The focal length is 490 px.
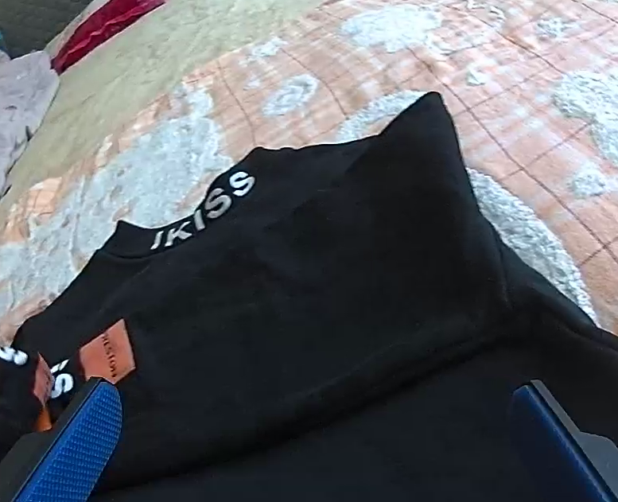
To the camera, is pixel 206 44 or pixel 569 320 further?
pixel 206 44

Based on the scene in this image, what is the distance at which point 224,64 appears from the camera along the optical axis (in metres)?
0.618

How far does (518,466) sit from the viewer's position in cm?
15.5

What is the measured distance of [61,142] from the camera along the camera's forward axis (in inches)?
31.18

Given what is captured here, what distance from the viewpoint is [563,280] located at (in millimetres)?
201

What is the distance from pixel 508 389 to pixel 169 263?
0.245 m

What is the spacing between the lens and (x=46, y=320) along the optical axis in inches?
14.38

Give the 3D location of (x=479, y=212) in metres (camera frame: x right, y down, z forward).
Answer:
(0.084, -0.019, 0.230)

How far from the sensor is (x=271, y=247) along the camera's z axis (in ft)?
0.985

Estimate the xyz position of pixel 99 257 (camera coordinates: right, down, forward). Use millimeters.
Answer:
(-170, 5, 373)

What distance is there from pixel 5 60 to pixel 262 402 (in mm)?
1868

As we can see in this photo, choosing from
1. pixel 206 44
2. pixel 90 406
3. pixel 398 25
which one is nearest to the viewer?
pixel 90 406

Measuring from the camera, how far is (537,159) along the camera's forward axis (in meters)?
0.257

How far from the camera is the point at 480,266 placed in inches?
8.25

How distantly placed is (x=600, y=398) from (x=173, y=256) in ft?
0.928

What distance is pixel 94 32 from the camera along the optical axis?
1.363 m

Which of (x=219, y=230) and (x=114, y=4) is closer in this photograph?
(x=219, y=230)

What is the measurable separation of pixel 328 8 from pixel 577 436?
0.627 metres

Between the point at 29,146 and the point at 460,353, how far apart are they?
1.038 metres

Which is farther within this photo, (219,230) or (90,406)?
(219,230)

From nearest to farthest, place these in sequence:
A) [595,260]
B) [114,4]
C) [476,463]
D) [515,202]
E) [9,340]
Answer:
1. [476,463]
2. [595,260]
3. [515,202]
4. [9,340]
5. [114,4]

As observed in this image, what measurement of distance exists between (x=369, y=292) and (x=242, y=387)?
0.265 feet

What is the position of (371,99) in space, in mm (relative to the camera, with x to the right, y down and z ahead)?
(50, -123, 383)
